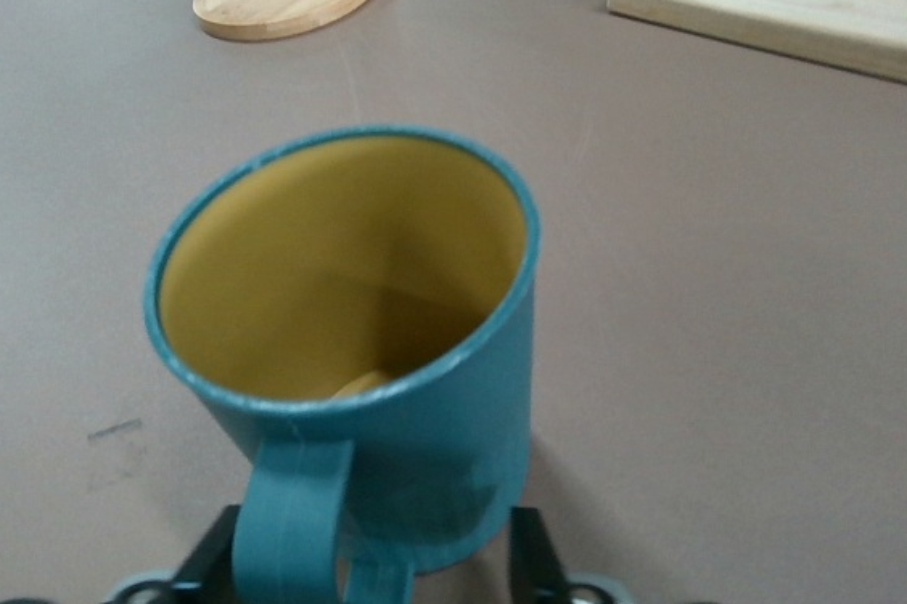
the on-screen vertical direction for getting the cup at (338, 299) to the handle at (288, 524) is down
With the camera unmoved, the horizontal direction the handle at (288, 524) must move in to be centred is right.
the depth move for the handle at (288, 524) to reach the cup at (338, 299), relative to the camera, is farther
The cup at (338, 299) is, relative to the gripper in this image, on the left.
